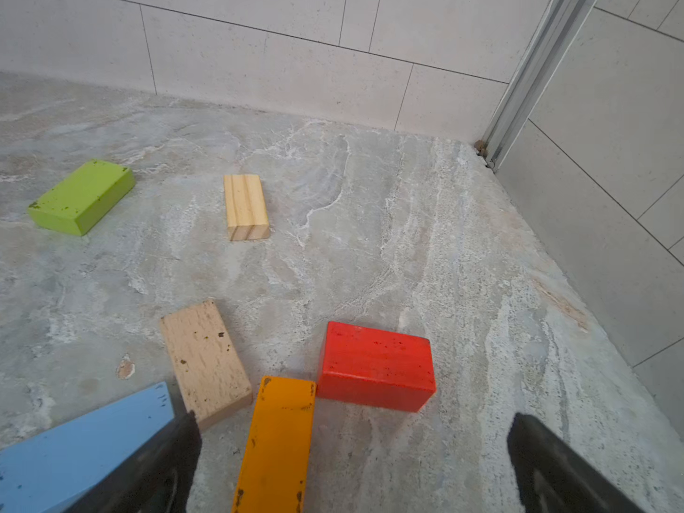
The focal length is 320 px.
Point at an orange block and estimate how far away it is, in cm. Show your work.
Pixel: (275, 460)
Edge pixels: (247, 443), (309, 451)
Span in pixels = sqrt((309 - 247)^2 + (451 - 443)^2) = 63 px
Real span: about 2.9 cm
Distance = focal length * real span / span in pixels = 320 * 2.9 / 63 = 14.7 cm
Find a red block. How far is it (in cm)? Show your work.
Pixel: (375, 364)
Edge pixels: (320, 358), (434, 376)
Span in pixels = sqrt((434 - 320)^2 + (376 - 358)^2) = 115 px
Real span: about 6.1 cm
Distance = focal length * real span / span in pixels = 320 * 6.1 / 115 = 17.0 cm
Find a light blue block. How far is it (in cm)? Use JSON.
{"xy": [52, 467], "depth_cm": 12.8}
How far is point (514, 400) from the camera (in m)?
0.204
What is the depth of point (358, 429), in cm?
17.3
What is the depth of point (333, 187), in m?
0.314
